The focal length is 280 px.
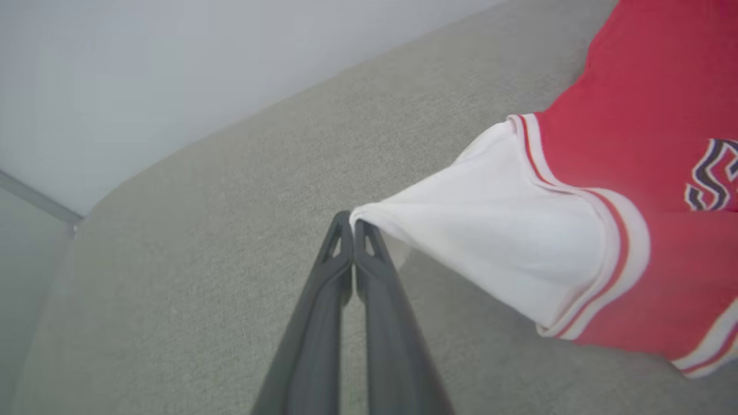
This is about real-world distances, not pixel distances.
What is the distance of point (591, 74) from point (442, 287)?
0.734 ft

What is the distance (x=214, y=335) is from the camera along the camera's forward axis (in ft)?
0.669

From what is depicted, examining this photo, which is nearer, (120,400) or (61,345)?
(120,400)

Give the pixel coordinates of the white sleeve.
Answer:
(490, 242)

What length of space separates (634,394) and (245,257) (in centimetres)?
26.6

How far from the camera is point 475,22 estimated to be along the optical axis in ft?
1.209

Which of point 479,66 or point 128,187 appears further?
point 128,187

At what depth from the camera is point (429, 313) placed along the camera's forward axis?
0.177 metres

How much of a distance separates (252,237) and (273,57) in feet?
1.300

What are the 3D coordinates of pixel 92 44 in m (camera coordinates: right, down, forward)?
(-0.419, -0.237, 0.404)

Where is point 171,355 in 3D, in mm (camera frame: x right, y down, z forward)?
(-146, 117, 204)

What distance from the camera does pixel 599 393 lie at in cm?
14.0

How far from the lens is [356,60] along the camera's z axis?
55.4 cm

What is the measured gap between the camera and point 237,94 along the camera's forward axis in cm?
53.2

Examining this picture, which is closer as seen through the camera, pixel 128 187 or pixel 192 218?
pixel 192 218

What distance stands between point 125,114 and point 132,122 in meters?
0.017

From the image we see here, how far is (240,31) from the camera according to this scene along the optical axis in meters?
0.462

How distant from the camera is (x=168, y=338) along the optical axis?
213mm
